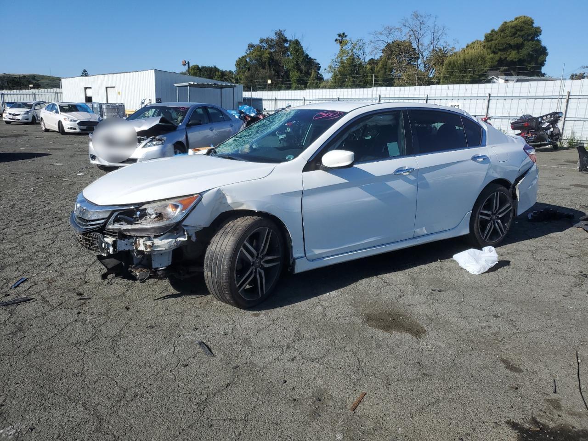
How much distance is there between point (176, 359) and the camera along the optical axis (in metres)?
2.96

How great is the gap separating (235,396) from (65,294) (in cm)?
212

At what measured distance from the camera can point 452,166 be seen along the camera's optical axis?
4.55 meters

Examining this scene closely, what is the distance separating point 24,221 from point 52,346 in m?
3.65

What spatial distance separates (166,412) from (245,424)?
1.47ft

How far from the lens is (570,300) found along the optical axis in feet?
12.9

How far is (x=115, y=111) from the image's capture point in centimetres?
2586

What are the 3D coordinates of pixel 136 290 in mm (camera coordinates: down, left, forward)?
(622, 1397, 3982)

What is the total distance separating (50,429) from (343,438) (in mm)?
1512

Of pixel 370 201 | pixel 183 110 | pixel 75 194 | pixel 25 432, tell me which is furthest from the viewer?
pixel 183 110

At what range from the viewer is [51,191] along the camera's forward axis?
8047mm

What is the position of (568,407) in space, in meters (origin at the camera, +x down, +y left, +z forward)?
(1.06, -1.55, 2.54)

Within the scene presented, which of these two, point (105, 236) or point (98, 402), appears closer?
point (98, 402)

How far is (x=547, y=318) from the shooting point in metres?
3.60

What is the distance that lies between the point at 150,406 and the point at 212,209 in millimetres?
1421

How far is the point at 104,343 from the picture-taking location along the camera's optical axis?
3.13 m

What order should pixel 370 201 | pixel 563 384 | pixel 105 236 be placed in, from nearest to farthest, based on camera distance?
1. pixel 563 384
2. pixel 105 236
3. pixel 370 201

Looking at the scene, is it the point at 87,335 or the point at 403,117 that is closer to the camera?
the point at 87,335

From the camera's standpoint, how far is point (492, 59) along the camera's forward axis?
174 feet

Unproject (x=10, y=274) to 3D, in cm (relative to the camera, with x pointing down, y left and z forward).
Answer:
(51, 271, 429)

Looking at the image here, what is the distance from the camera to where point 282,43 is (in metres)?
69.5

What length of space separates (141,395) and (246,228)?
4.46ft
